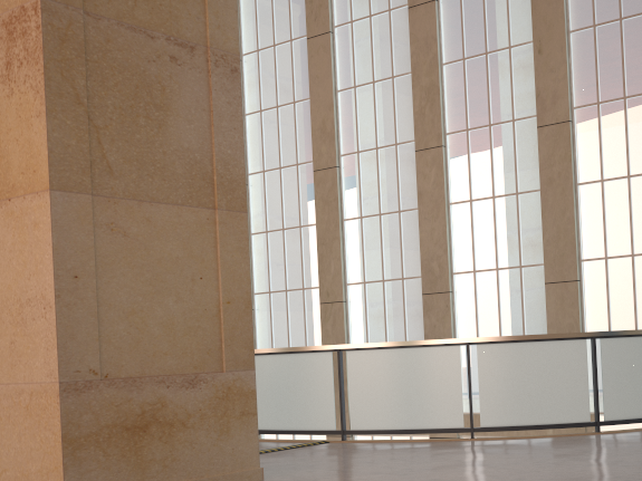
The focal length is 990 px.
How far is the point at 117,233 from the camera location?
1152 cm

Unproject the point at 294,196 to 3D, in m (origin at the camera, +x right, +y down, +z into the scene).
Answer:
(-0.71, -1.15, 27.06)

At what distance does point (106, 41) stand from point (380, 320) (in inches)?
568

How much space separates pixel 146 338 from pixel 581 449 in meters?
6.83

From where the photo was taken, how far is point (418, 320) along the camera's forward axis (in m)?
24.2

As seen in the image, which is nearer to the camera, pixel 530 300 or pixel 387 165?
pixel 530 300

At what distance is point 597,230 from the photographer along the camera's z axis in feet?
70.0

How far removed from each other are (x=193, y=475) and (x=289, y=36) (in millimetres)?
17692

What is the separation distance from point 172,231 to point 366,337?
44.6 ft

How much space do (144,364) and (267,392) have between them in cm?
742

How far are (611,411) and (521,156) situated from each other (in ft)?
25.1

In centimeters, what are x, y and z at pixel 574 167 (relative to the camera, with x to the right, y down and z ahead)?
(557, -159, 2176)

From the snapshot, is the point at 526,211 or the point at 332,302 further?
the point at 332,302

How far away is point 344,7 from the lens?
26.3 metres

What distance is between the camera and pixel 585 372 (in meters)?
16.8

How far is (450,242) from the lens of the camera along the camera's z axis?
23.7 meters

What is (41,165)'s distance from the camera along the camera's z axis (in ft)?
35.9

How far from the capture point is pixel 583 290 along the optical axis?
70.3 feet

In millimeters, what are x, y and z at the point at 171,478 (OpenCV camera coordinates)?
(-1783, 2825, 11623)

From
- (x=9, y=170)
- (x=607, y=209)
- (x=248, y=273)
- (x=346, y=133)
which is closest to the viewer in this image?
(x=9, y=170)

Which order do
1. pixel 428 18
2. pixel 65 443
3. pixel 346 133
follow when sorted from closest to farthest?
1. pixel 65 443
2. pixel 428 18
3. pixel 346 133

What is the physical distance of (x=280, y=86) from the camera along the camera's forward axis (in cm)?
2759

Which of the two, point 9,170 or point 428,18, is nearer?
point 9,170
